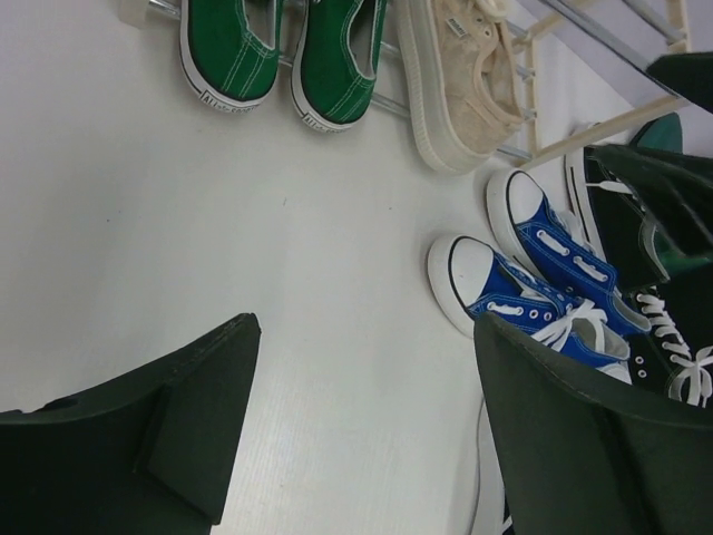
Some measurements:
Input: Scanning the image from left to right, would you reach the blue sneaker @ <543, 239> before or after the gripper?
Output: After.
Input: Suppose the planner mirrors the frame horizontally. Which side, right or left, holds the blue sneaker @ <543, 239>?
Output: Left.
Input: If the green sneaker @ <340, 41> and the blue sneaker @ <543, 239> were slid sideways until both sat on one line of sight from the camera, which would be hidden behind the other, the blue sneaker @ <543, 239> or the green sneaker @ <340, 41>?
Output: The blue sneaker.
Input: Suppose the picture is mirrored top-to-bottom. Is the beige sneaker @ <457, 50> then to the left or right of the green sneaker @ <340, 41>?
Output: Right.
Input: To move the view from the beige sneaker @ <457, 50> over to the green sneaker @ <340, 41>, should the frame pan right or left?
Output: Left.
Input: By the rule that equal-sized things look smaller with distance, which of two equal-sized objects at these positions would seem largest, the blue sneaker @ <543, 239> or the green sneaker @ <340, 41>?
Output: The green sneaker.
